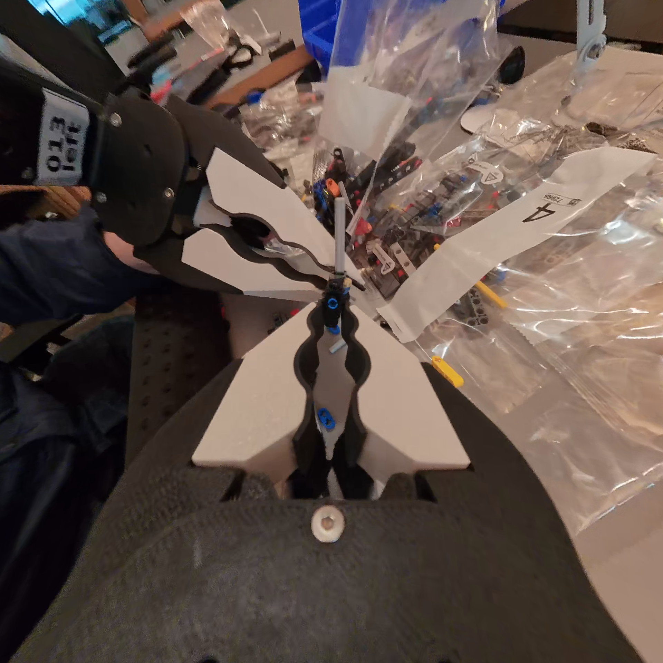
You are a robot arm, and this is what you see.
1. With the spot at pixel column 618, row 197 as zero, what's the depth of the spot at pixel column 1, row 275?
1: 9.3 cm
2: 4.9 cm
1
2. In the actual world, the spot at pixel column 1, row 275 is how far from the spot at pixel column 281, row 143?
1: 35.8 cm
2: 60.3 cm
1
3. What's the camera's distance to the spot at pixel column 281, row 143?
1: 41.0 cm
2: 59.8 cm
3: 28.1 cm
1
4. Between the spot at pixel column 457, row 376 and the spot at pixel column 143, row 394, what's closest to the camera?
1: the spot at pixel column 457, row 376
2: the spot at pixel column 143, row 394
1
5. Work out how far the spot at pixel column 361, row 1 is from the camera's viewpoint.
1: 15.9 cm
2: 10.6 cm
1
